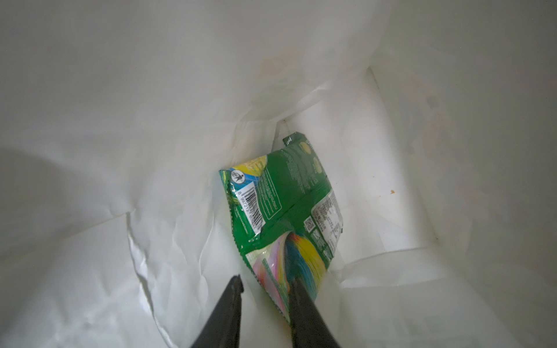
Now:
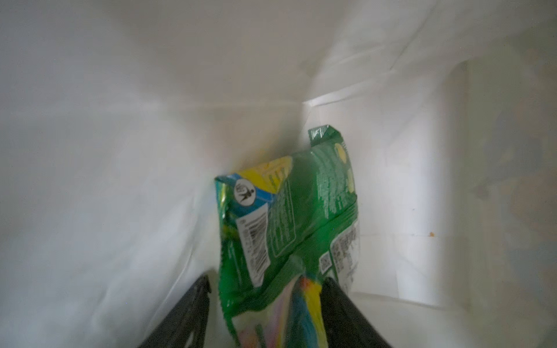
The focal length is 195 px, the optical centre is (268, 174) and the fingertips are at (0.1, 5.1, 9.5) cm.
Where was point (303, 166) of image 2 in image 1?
[275, 159]
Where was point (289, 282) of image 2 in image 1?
[282, 234]
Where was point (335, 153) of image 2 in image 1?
[300, 148]
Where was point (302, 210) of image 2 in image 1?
[282, 189]
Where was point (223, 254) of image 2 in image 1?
[232, 214]
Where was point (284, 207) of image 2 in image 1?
[267, 186]
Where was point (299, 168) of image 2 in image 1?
[272, 160]
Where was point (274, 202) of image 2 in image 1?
[259, 182]
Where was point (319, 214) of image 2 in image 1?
[297, 190]
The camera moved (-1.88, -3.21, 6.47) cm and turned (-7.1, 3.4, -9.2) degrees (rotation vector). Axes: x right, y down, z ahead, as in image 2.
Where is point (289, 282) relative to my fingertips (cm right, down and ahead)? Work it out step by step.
Same point in image 1: (282, 234)
Lens distortion: small
With the camera's turn undone = (282, 234) rotated by (7.1, -3.4, 9.2) degrees = (263, 209)
Disparity in y = 209 − 282 = -73 px
Pixels from centre = 209 − 174 = 35 px
Depth = (focal length × move down − pixels from centre × move ahead) / disparity = (195 × (-3.21) − 35 × 6.47) / (-73) = (-625.95 − 226.45) / (-73) = -852.4 / (-73) = 11.7 cm
Right of the camera ≈ 1.3 cm
Down from the camera ≈ 6.0 cm
Offset = (right, down, depth) − fingertips = (1.3, 6.0, 11.7) − (0.1, 5.1, 9.5) = (1.2, 0.9, 2.2) cm
Would the fingertips close on that exact spot? no
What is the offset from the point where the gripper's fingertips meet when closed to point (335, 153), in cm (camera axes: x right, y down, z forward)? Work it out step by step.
Same point in image 1: (300, 148)
Lens distortion: small
With the camera's turn undone = (300, 148) rotated by (7.1, -3.4, 9.2) degrees = (295, 128)
Disparity in x = 295 − 335 = -40 px
Pixels from centre = 295 − 268 = 27 px
Depth = (focal length × move right − pixels from centre × move ahead) / disparity = (195 × (-1.88) − 27 × 6.47) / (-40) = (-366.6 − 174.69) / (-40) = -541.29 / (-40) = 13.5 cm
Right of the camera ≈ 4.7 cm
Down from the camera ≈ -1.3 cm
Offset = (right, down, depth) − fingertips = (4.7, -1.3, 13.5) − (0.1, 5.1, 9.5) = (4.6, -6.4, 4.0) cm
Would the fingertips close on that exact spot? no
